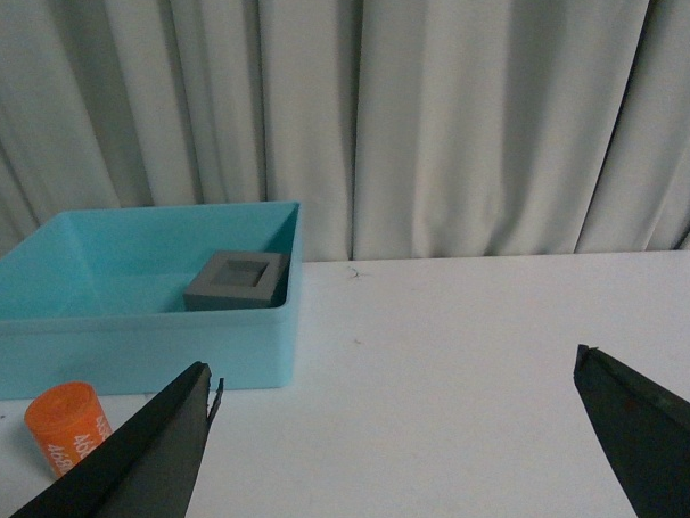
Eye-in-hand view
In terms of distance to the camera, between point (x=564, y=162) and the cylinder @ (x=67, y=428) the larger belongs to point (x=564, y=162).
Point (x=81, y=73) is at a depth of 20.4in.
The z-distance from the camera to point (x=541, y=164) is 22.4in.
